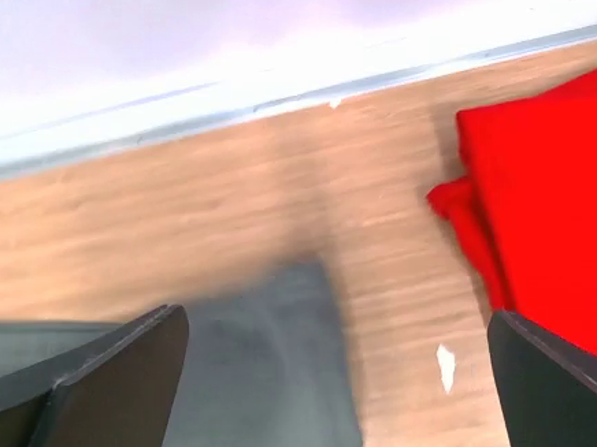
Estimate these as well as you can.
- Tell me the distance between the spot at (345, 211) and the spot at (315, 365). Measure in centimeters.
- Just about 10.4 cm.
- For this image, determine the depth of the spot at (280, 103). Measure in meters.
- About 0.375 m.
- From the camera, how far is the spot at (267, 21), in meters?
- About 0.334 m.
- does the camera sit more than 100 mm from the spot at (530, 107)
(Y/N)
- Y
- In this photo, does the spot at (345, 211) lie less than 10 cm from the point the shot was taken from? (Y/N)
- N
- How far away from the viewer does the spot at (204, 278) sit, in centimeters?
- Depth: 36.8 cm.
